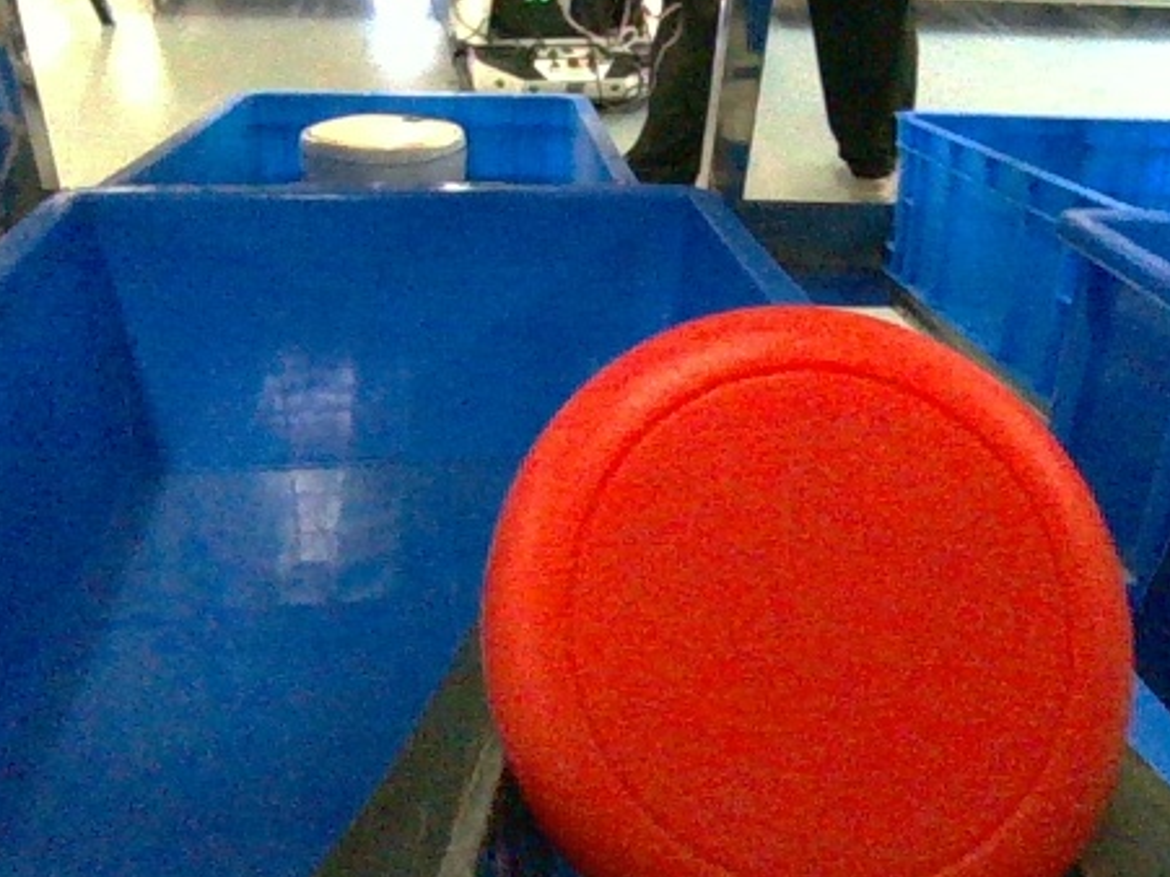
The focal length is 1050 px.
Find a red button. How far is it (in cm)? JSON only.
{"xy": [810, 618], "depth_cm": 6.2}
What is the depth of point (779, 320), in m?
0.067
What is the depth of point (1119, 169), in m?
1.102
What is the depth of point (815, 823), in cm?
6.1
